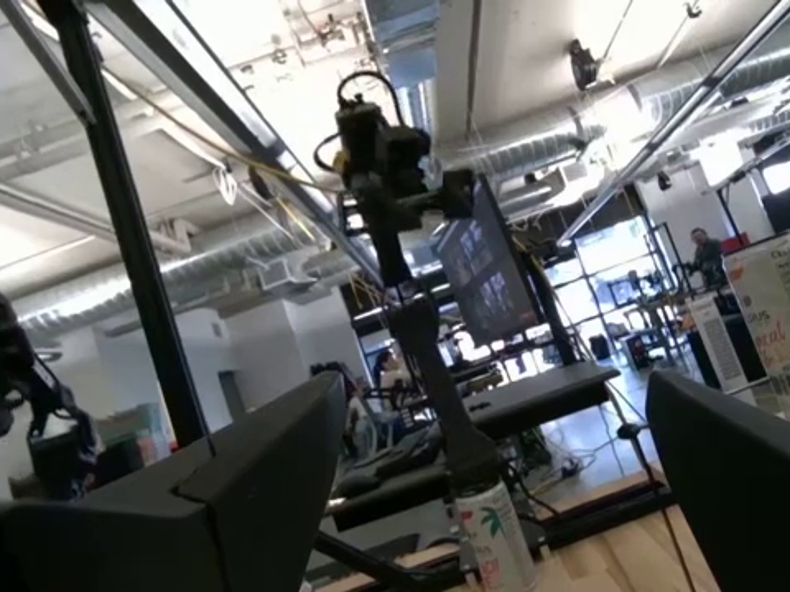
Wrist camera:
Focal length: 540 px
the white can at pixel (769, 272) left/right of gripper: right
the white can at pixel (769, 272) depth (inches): 17
